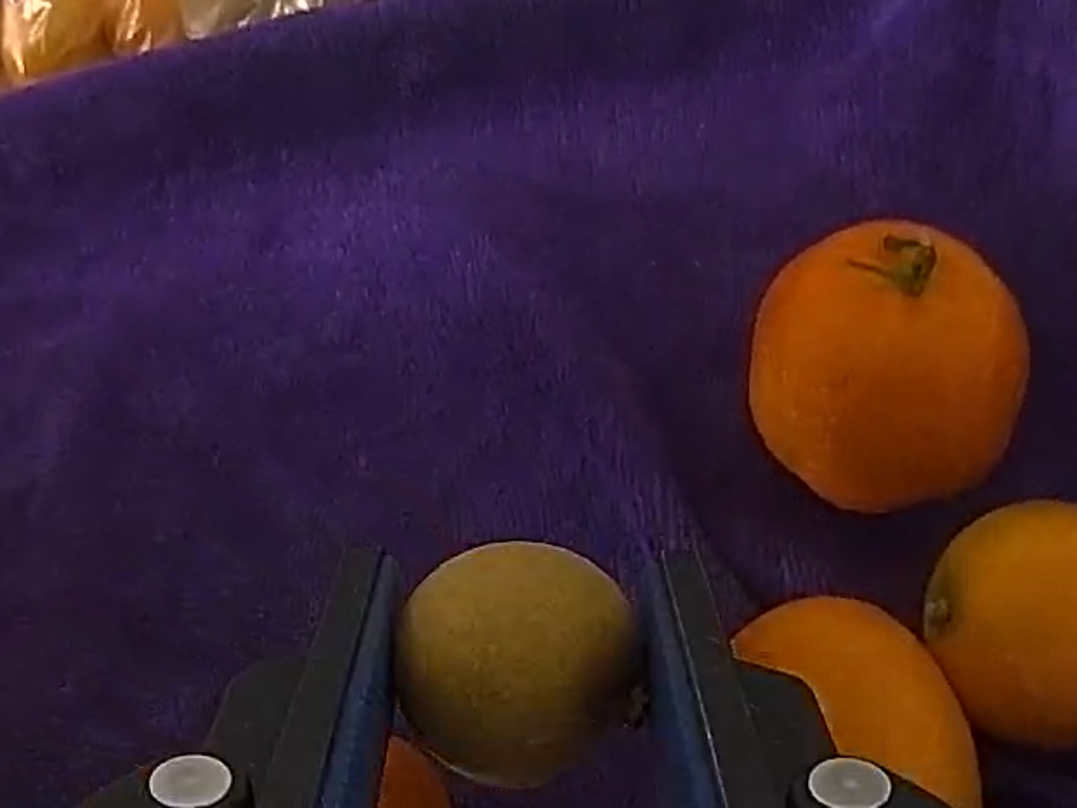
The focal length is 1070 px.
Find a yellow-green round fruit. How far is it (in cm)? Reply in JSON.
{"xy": [514, 651], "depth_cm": 10.3}
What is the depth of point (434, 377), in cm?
18.9
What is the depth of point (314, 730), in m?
0.083
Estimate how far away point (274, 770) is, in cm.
7.9
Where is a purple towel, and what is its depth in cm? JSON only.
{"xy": [417, 276], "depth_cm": 20.6}
